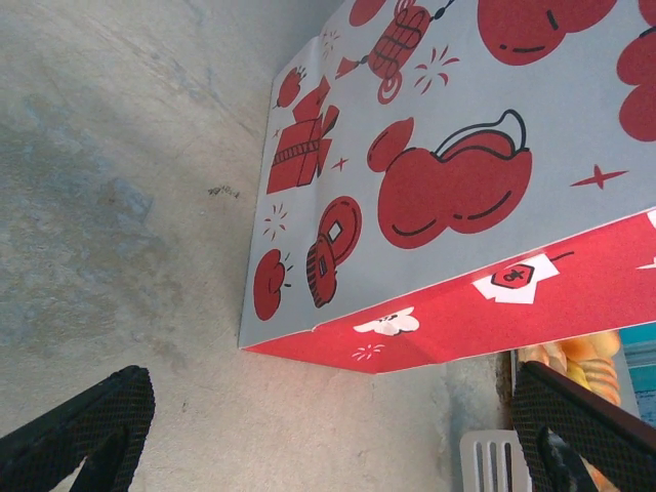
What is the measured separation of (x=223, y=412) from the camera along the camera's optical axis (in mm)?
196

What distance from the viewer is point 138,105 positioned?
0.222m

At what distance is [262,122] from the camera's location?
0.947 ft

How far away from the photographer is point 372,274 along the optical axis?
16.1 centimetres

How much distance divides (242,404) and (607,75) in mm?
201

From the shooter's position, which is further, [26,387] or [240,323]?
[240,323]

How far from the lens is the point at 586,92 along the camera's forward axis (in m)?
0.115

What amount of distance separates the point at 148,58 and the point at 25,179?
0.356 ft

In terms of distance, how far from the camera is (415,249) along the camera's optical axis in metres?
0.148

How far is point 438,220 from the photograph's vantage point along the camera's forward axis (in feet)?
0.471

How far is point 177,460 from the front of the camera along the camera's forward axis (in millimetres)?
174

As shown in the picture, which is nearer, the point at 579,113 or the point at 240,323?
the point at 579,113

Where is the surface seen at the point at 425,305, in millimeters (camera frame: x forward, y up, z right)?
(203, -30, 49)

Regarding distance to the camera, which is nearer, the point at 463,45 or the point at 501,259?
the point at 501,259

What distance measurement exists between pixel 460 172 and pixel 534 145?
2.5cm

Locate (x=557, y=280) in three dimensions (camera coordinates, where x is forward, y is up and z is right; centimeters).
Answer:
(17.1, -1.5, 9.8)

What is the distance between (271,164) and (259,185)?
0.051 ft
